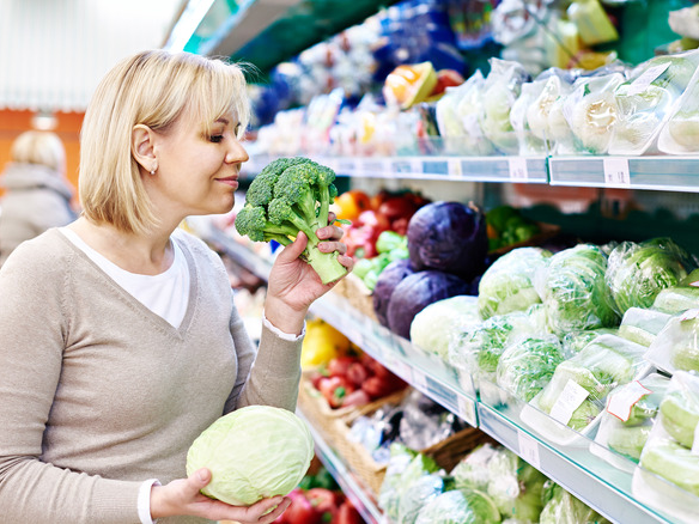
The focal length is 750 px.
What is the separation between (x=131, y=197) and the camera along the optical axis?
1.41 m

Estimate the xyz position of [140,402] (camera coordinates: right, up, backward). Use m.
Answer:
(-0.39, -0.26, -1.39)

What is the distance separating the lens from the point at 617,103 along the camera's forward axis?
134 centimetres

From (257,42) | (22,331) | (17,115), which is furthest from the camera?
(17,115)

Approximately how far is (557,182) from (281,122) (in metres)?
2.67

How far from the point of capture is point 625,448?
113cm

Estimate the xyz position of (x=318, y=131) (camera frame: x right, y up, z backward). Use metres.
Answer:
(-0.14, 0.58, -3.32)

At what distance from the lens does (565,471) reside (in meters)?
1.19

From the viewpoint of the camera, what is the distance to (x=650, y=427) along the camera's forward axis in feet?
3.64

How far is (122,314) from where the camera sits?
1.40 m

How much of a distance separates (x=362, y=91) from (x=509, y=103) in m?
1.70

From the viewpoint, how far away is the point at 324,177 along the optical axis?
1528mm

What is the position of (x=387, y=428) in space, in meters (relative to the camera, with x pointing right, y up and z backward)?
(0.12, -0.54, -2.45)

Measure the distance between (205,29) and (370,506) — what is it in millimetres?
2309

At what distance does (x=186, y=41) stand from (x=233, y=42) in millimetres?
283

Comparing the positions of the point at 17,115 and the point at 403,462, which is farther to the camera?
the point at 17,115

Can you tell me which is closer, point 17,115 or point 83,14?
point 83,14

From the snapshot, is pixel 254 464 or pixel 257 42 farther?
pixel 257 42

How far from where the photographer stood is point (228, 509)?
1.32 m

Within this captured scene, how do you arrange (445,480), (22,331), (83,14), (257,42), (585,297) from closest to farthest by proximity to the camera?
1. (22,331)
2. (585,297)
3. (445,480)
4. (257,42)
5. (83,14)

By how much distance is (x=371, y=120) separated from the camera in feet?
8.78

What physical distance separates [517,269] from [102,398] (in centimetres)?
100

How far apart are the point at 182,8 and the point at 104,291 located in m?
2.34
